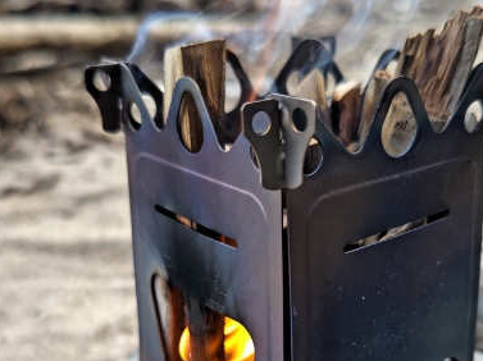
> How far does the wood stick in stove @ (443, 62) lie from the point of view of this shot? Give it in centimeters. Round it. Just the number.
33
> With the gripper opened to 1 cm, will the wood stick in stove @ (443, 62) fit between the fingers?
no
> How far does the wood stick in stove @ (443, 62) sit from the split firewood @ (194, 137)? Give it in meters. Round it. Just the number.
0.10
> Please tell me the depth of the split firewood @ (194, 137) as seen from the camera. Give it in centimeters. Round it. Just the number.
33
